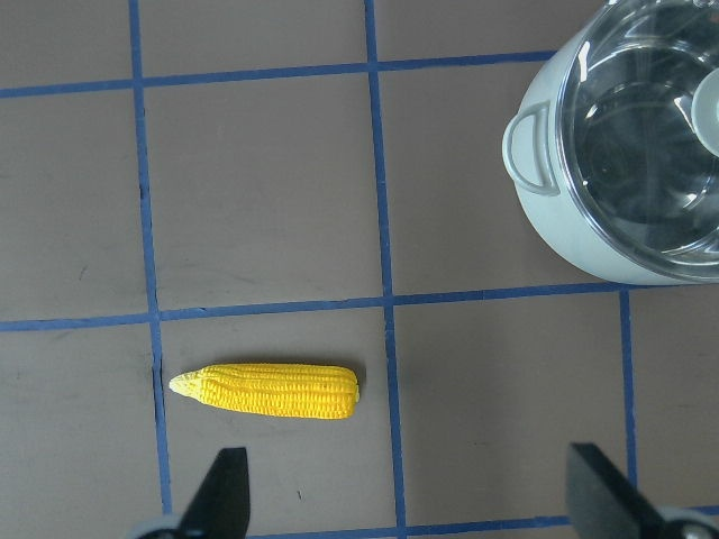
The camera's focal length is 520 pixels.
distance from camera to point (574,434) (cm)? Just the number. 52.8
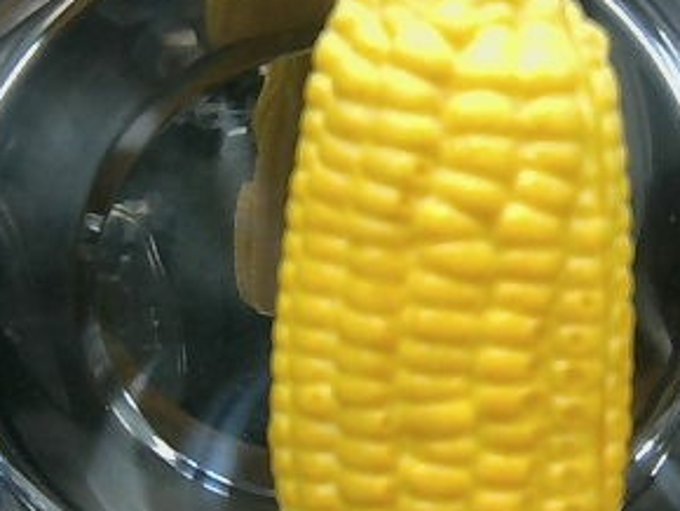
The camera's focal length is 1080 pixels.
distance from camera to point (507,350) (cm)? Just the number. 13.0
